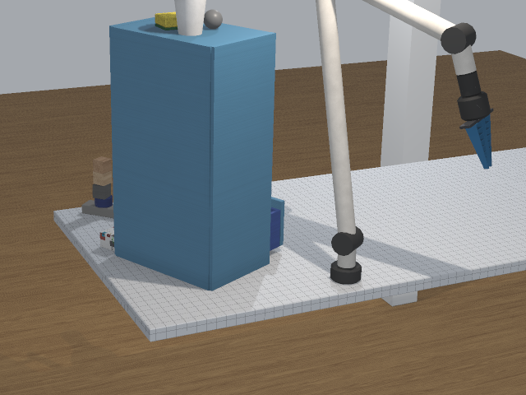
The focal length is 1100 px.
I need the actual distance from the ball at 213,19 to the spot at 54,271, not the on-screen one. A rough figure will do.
8 ft.

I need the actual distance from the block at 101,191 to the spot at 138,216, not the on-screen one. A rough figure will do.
1 ft.

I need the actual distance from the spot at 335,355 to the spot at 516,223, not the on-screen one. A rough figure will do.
4 ft.

